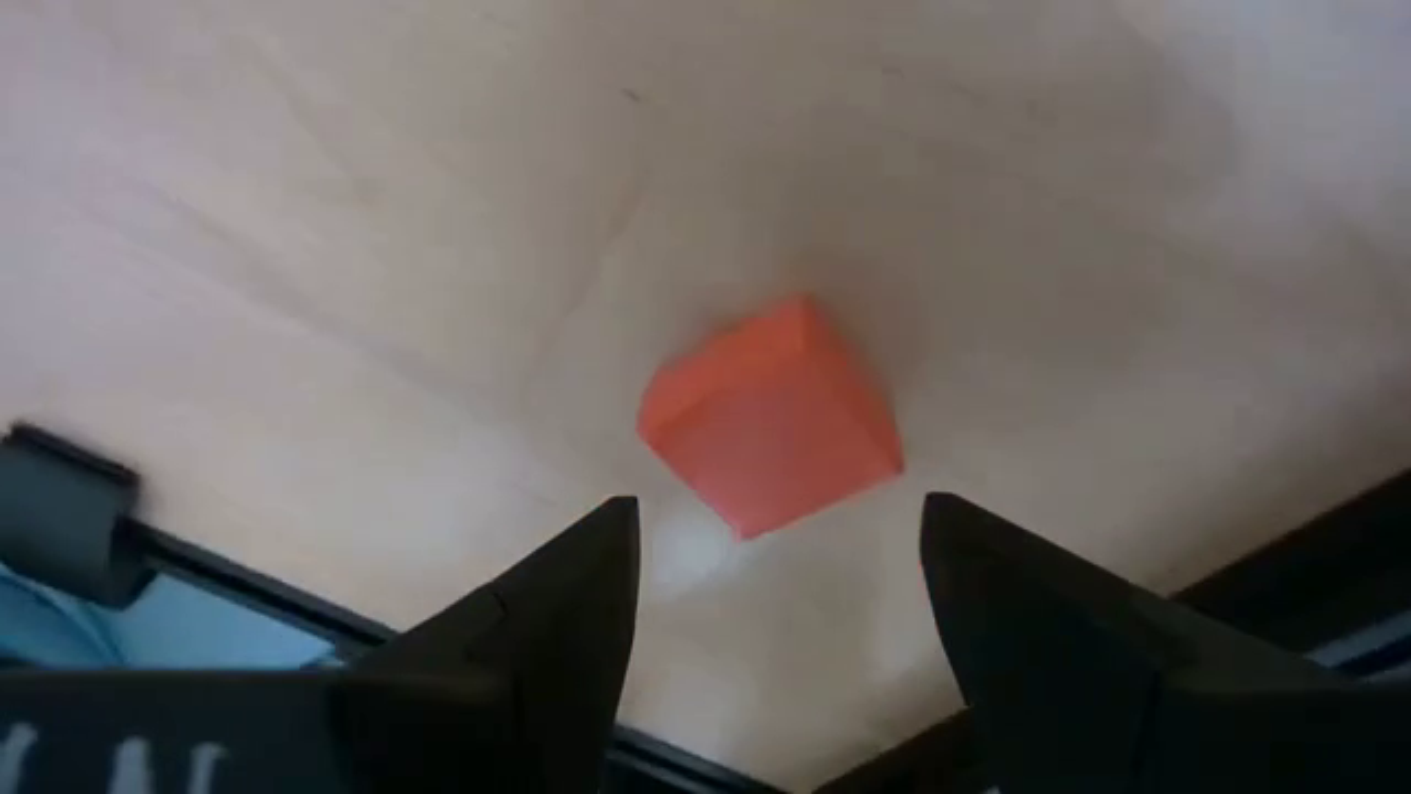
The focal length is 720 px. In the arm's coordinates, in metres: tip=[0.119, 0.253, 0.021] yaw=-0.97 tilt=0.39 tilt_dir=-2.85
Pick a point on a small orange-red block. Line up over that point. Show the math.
Small orange-red block: at (770, 415)
Spot straight below the gripper: (776, 494)
Gap right in the picture: about -0.002 m
Gap up in the picture: about 0.015 m
Picture right, in the arm's axes = (cos(yaw), sin(yaw)) = (cos(-0.97), sin(-0.97)) = (0.565, -0.825)
Picture up, in the arm's axes = (-sin(yaw), cos(yaw)) = (0.825, 0.565)
Move = gap right * picture right + gap up * picture up = -0.002 * (0.565, -0.825) + 0.015 * (0.825, 0.565) = (0.011, 0.010) m
Goal = tip + move = (0.119, 0.253) + (0.011, 0.010) = (0.130, 0.263) m
Distance to move = sqrt(0.011^2 + 0.010^2) = 0.015 m
Lined up already (within 0.02 m)? 0.015 < 0.02, so yes
